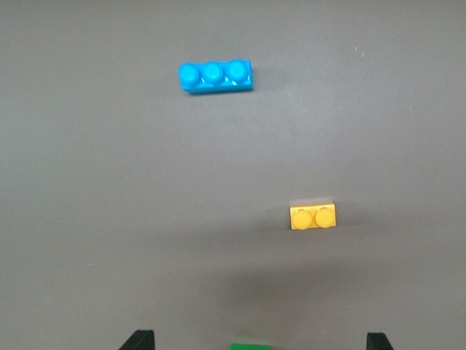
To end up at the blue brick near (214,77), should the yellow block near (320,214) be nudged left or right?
left
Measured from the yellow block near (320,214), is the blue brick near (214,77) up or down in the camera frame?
up
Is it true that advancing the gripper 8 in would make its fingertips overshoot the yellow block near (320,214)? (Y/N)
N
